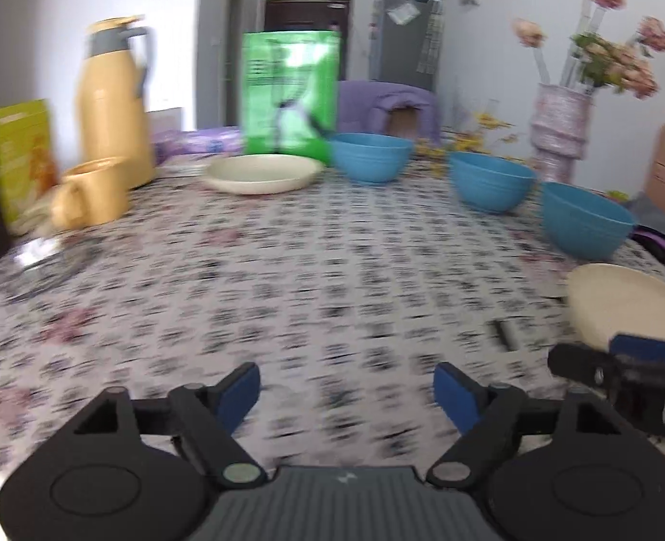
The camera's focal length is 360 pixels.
[request] Checking: how far is point (487,371) from my camera right now?
[reply] 0.221 m
[request] Distance of point (487,371) relative to point (618,156)?
[reply] 1.022 m
[request] Report the point-to-point distance between point (366,190) and point (492,16).
[reply] 1.905 m
[request] I'd like the distance from the camera to point (438,183).
[reply] 0.629 m
[request] How long would a straight line from point (438,183) to point (513,304) be?
[reply] 0.388 m
[request] Depth reading at point (618,156)?
[reply] 0.781 m
[request] Need depth of point (513,304) from the camera.
[reply] 0.292 m
